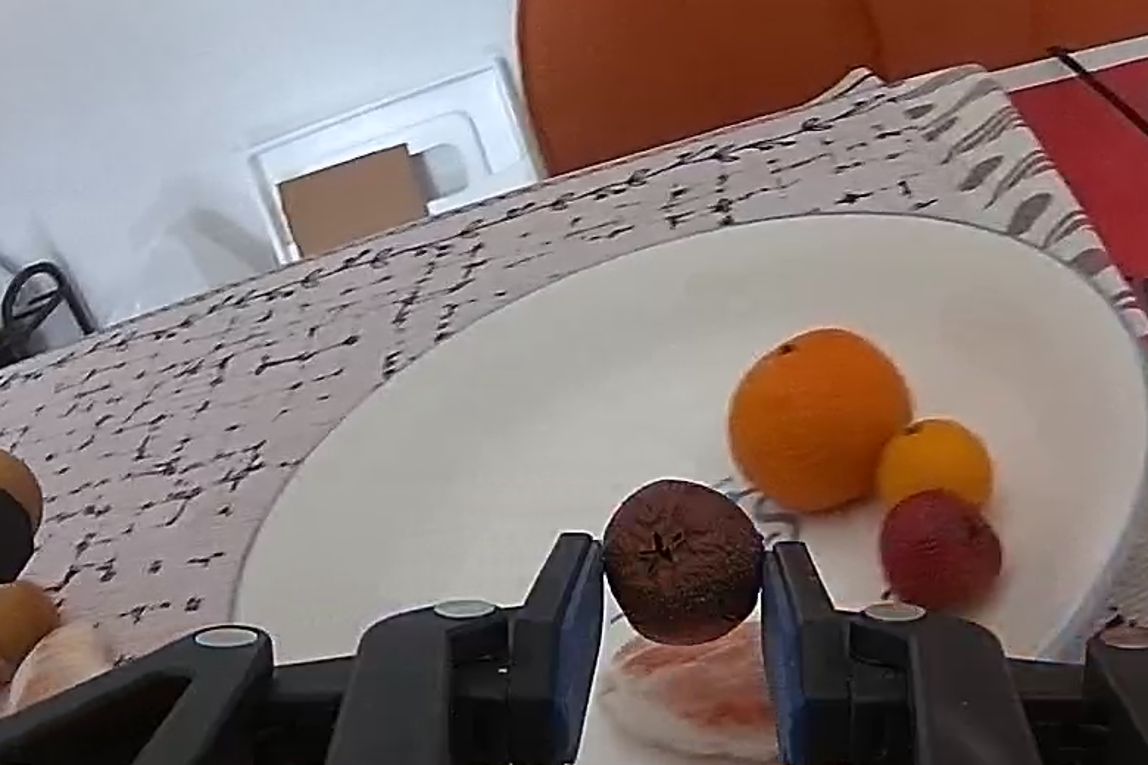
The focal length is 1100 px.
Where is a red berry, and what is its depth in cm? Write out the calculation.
Position in the image: (939, 552)
Endpoints: (879, 550), (1001, 550)
Size in the image = 1001 - 879 = 122 px
Actual size ≈ 2.4 cm
Distance = focal length × actual size / size in the image = 1100 × 2.4 / 122 = 21.6 cm
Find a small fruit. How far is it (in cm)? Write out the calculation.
Position in the image: (817, 406)
Endpoints: (771, 496), (860, 337)
Size in the image = √((860 - 771)² + (496 - 337)²) = 182 px
Actual size ≈ 4.1 cm
Distance = focal length × actual size / size in the image = 1100 × 4.1 / 182 = 24.8 cm
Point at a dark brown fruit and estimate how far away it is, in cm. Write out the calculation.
Position in the image: (686, 559)
Endpoints: (682, 481), (682, 645)
Size in the image = 645 - 481 = 164 px
Actual size ≈ 2.0 cm
Distance = focal length × actual size / size in the image = 1100 × 2.0 / 164 = 13.4 cm
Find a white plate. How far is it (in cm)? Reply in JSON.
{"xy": [596, 386], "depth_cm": 30.8}
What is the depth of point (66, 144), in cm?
175.3
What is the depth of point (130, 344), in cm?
52.0
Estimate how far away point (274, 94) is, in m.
1.733
